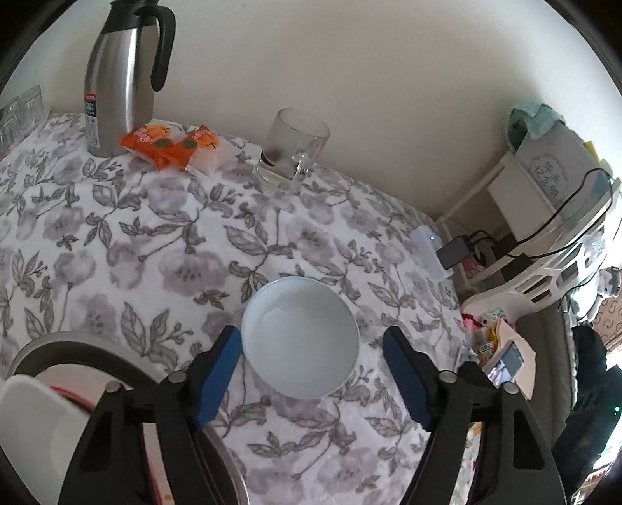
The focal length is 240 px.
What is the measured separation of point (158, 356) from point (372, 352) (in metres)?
0.24

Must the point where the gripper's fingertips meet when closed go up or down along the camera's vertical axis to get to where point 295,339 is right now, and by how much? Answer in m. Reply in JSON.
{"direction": "down", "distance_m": 0.038}

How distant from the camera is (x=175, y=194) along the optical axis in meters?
0.26

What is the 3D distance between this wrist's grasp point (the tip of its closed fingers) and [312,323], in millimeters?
112

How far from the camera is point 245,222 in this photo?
295 millimetres

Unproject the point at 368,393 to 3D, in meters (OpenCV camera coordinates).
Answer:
(0.069, 0.149, 0.249)

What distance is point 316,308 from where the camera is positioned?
240mm

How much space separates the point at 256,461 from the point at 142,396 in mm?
174

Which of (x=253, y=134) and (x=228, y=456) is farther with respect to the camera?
(x=253, y=134)

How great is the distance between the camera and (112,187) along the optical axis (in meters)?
0.23

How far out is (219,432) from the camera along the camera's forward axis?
0.17 metres

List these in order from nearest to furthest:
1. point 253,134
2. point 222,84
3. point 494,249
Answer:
1. point 222,84
2. point 253,134
3. point 494,249

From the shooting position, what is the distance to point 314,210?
1.188 ft

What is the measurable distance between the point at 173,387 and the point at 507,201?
607mm

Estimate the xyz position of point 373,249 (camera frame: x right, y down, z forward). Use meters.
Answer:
(0.102, -0.029, 0.376)

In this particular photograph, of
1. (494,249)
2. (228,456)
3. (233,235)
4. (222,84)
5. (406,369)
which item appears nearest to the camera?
(406,369)

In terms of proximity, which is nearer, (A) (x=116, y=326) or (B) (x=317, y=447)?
(A) (x=116, y=326)

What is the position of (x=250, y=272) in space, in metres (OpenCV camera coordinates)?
(-0.068, 0.006, 0.266)

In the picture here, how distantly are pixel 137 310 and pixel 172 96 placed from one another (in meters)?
0.40

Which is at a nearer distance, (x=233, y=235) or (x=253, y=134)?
(x=233, y=235)

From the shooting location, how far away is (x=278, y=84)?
326 mm

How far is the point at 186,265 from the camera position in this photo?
0.24 meters

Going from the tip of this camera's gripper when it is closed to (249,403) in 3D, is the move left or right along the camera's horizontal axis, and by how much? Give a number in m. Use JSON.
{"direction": "left", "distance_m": 0.057}

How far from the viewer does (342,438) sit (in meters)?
0.21

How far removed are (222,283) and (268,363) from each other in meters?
0.10

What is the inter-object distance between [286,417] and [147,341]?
0.15 metres

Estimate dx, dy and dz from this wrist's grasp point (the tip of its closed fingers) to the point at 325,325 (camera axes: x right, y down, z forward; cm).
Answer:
(1.6, 2.5, 10.9)
